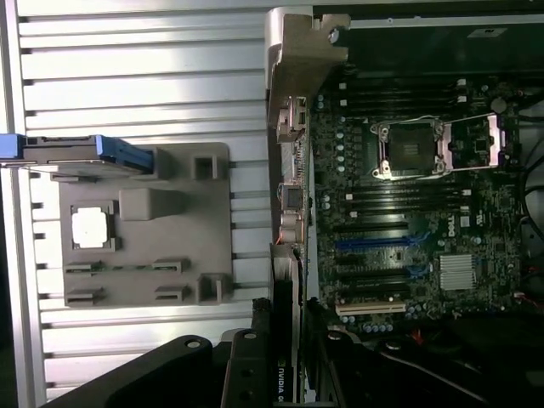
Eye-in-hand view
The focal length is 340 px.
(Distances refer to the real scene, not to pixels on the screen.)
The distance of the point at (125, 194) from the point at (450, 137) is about 376 millimeters.
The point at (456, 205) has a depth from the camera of 423 millimeters.
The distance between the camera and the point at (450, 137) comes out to 409 millimeters.
